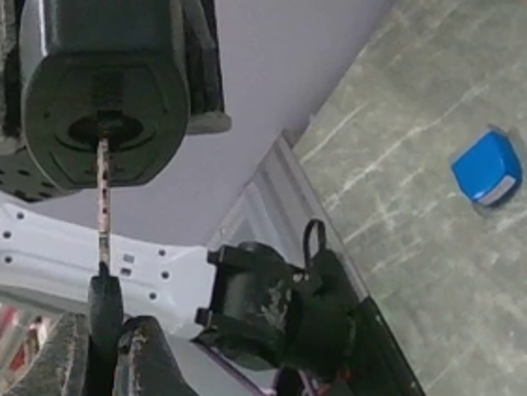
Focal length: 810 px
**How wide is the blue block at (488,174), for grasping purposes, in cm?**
4.7 cm

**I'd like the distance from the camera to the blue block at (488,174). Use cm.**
58.3 cm

